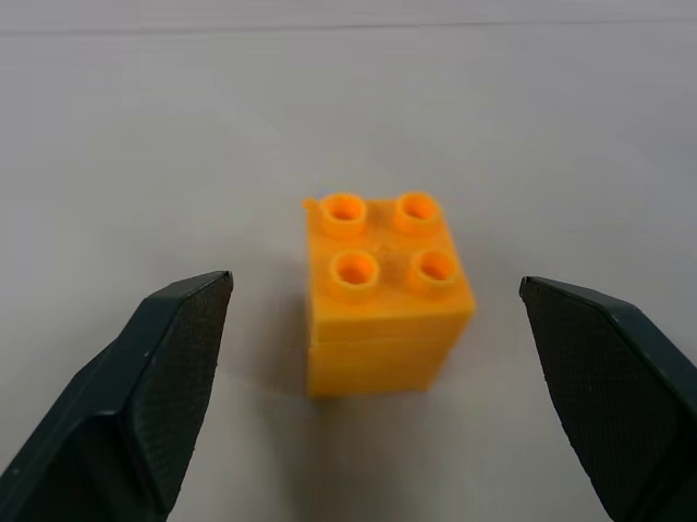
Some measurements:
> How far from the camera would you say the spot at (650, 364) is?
2.4 inches
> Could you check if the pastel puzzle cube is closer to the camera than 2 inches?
can't see any pastel puzzle cube
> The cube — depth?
3.6 inches
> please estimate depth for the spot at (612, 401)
2.7 inches
